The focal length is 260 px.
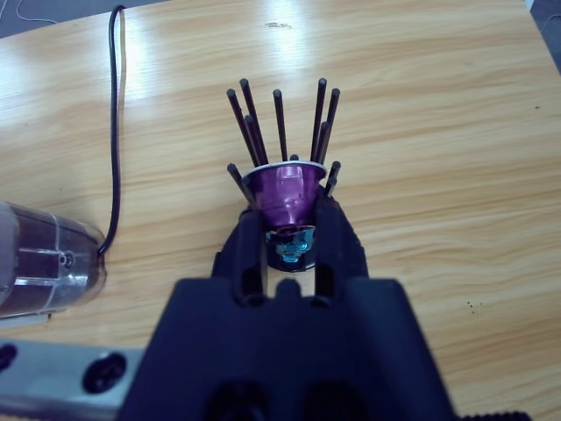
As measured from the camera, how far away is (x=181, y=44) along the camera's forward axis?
0.355m

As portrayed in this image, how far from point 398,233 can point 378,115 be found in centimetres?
15.1

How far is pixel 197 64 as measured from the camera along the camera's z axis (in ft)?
1.143

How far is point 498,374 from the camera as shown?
0.267 metres

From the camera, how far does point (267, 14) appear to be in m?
0.362

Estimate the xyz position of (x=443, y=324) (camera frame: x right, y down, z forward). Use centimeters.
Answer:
(16.7, 11.0, 27.9)

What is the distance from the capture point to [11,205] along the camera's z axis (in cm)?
20.5

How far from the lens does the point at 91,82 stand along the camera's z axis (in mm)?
346

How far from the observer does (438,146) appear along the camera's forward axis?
0.318m

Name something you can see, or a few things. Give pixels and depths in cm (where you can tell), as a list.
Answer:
- black rod capsule rack (281, 123)
- black cable (116, 105)
- purple capsule (285, 189): 11.5 cm

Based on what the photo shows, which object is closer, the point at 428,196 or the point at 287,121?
the point at 428,196

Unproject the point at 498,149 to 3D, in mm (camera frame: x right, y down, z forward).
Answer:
(258, -89, 315)

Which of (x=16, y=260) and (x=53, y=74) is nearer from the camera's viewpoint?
(x=16, y=260)

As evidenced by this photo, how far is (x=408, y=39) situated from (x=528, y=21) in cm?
18.8

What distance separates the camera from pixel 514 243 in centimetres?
29.3

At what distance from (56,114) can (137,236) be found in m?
0.209

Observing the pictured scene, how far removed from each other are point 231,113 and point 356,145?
16.2cm
